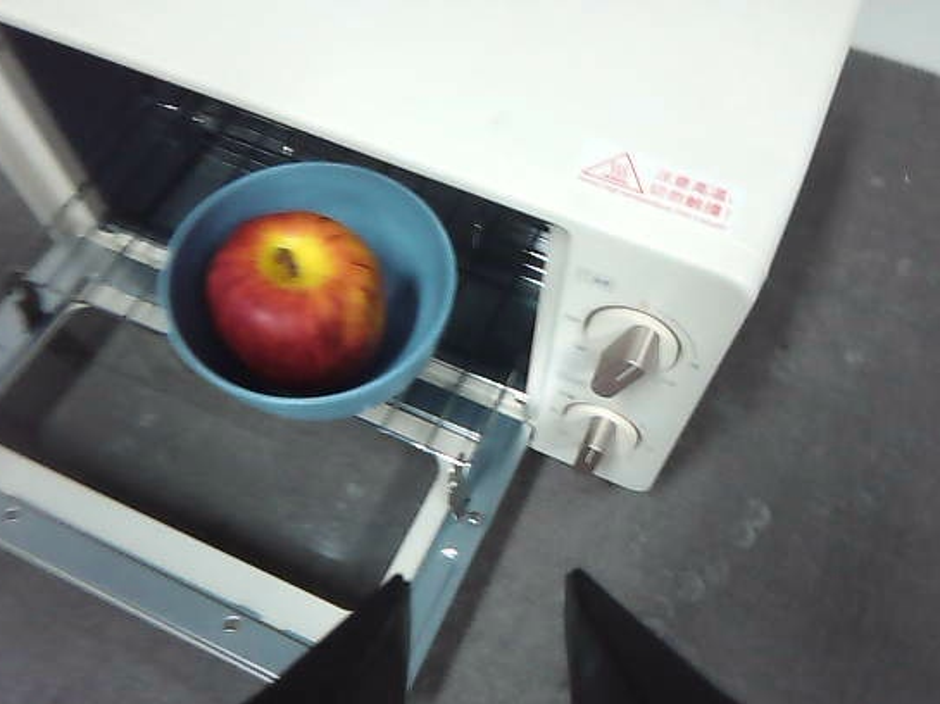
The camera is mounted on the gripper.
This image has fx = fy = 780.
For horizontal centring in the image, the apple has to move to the right.
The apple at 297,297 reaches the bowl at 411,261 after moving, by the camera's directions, 4.0 centimetres right, 2.4 centimetres up and 4.9 centimetres forward.
